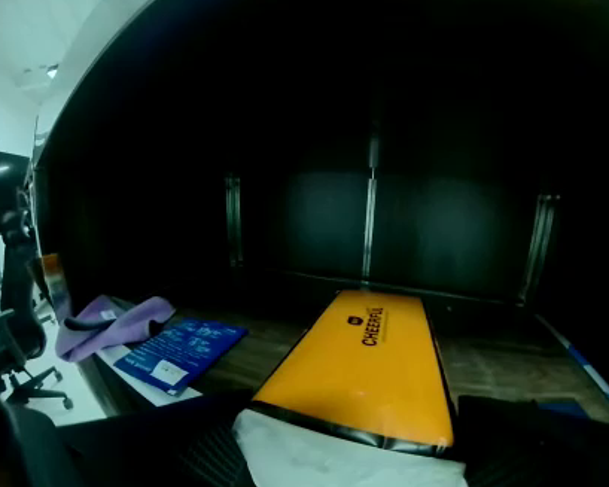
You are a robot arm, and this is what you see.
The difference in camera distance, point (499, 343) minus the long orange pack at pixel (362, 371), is 121mm.
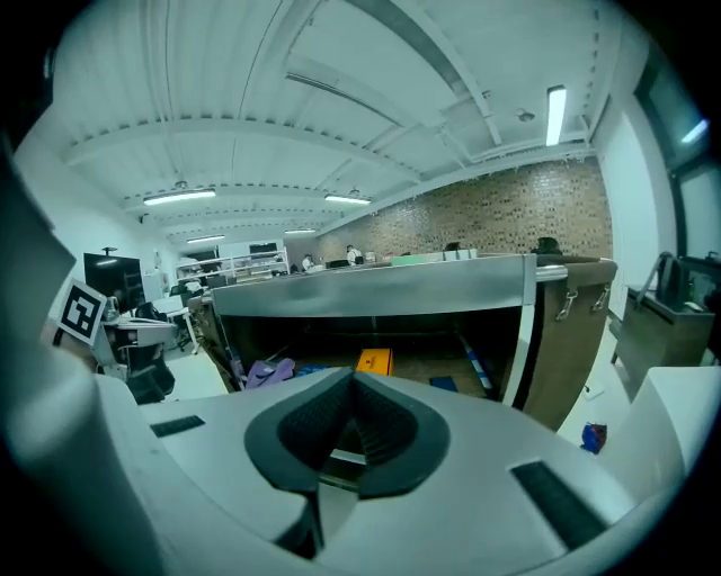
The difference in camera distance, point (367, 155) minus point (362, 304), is 2073mm.
